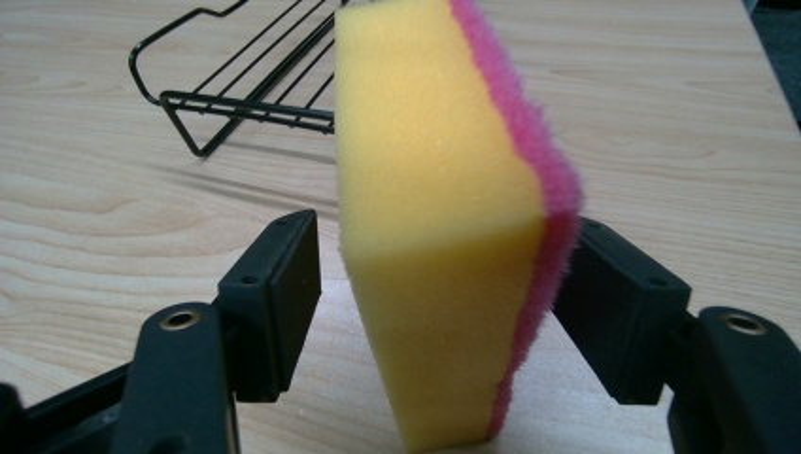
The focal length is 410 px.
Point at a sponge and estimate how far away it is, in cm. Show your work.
Location: (460, 193)
Endpoints: (340, 228), (576, 219)
Span in pixels = sqrt((576 - 340)**2 + (228 - 219)**2) = 236 px
Physical span ~ 3.0 cm
Distance from the camera = focal length * physical span / span in pixels = 410 * 3.0 / 236 = 5.2 cm
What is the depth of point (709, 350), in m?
0.06
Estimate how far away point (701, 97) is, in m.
0.23
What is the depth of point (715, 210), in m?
0.18
